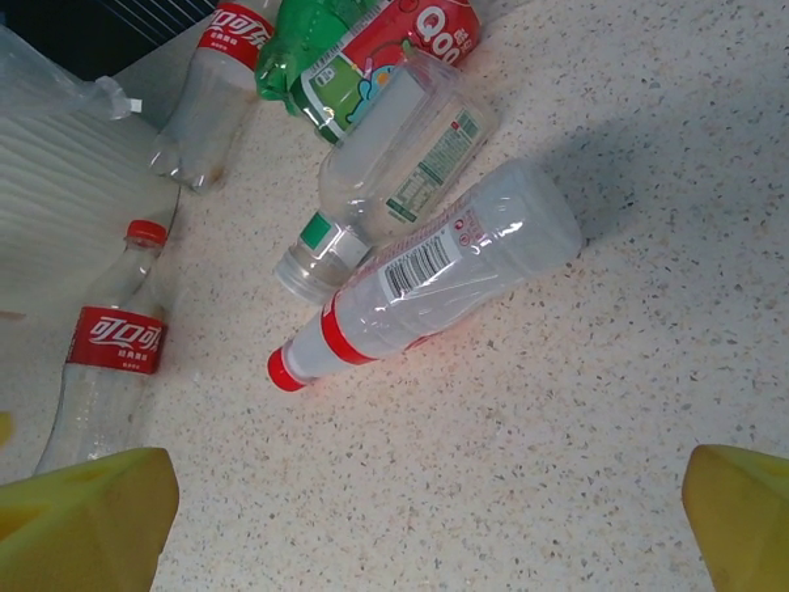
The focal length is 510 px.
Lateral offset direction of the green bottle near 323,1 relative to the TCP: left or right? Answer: Left
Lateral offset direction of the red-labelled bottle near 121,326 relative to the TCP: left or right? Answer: Left
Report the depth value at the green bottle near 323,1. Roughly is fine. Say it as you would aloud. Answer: Fifteen inches
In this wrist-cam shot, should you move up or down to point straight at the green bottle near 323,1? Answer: Up
